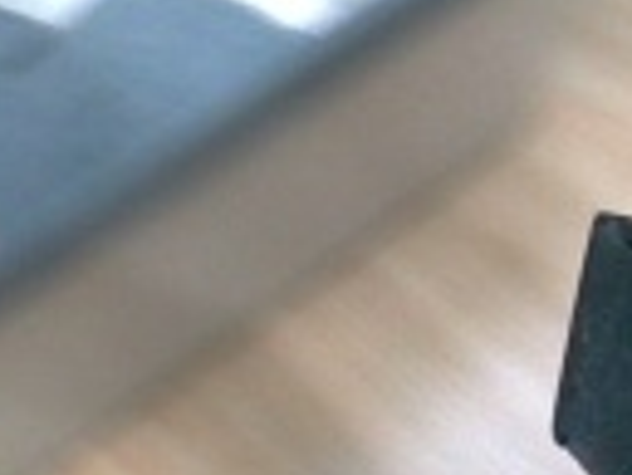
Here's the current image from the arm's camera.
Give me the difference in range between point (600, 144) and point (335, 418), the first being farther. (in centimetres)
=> 3.9 cm
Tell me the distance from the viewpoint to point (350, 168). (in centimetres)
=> 24.3 cm
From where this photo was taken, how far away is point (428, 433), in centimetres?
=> 24.9 cm
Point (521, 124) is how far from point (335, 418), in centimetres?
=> 9.5 cm
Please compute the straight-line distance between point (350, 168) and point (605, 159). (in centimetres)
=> 7.7 cm
